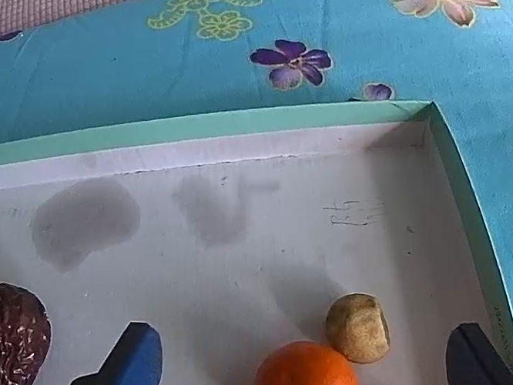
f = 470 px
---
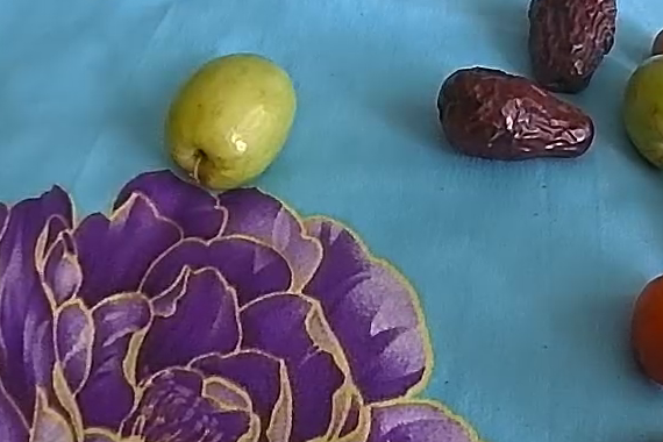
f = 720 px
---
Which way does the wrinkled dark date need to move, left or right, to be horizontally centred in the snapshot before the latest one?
right
